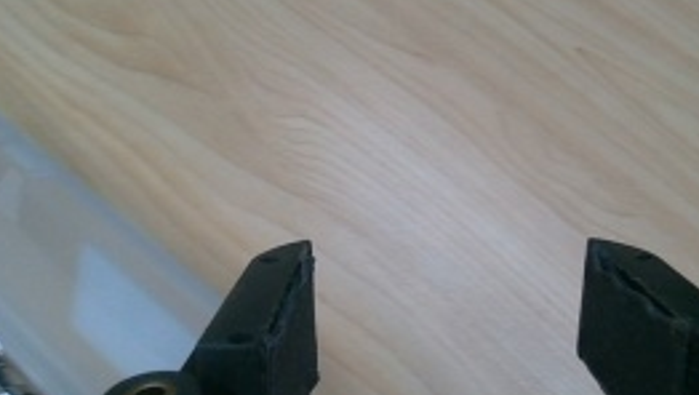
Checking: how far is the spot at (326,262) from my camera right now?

Depth: 0.227 m.

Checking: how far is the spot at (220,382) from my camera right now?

Depth: 0.072 m.

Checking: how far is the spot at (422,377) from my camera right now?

Depth: 0.197 m.

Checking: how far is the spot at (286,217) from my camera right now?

Depth: 0.240 m.

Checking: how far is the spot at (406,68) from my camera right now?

Depth: 0.288 m.

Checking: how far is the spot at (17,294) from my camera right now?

Depth: 0.227 m.

